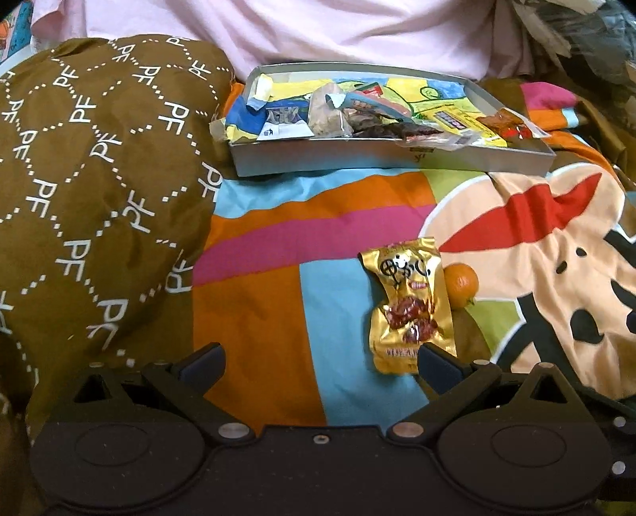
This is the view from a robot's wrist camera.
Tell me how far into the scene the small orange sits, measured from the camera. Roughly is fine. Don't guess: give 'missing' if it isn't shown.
0.20m.
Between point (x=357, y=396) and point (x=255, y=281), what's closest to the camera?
Point (x=357, y=396).
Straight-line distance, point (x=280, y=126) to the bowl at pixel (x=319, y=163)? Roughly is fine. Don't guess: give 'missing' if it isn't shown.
missing
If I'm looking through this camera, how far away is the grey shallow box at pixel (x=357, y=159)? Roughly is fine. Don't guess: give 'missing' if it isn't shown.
0.25m.
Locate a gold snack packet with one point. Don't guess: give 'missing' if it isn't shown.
(x=410, y=305)
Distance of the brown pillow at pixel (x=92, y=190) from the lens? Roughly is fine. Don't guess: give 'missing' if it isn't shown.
0.17m.
